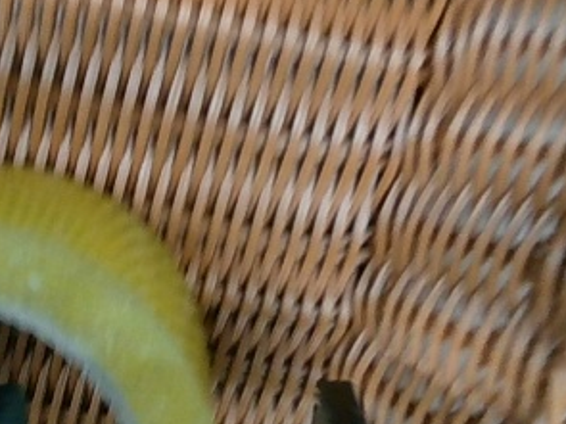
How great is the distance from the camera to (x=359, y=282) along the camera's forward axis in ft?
0.643

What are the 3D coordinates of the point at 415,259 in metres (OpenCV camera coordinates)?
(0.031, 0.011, 0.183)

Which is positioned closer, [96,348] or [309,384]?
[96,348]

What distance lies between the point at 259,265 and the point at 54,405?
6.7 centimetres

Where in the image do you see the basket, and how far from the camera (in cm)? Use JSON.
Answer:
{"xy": [273, 68], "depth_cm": 17.8}

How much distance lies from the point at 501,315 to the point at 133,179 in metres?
0.090

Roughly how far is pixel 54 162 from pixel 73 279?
0.054 metres

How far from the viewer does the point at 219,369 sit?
198mm

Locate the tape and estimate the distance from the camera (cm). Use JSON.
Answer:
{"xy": [14, 279], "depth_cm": 13.0}

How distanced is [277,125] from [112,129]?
40 millimetres

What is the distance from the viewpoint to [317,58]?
0.178m

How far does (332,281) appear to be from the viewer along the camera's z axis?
19.6 centimetres

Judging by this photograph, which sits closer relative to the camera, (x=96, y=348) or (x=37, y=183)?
(x=96, y=348)

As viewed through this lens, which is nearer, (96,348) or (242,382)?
(96,348)

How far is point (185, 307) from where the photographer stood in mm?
171

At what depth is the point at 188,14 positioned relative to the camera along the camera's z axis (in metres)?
0.170

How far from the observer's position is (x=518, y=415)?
15.7 cm

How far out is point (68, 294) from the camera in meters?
0.133

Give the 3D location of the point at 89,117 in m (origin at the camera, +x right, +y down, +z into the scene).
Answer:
(-0.047, -0.023, 0.175)
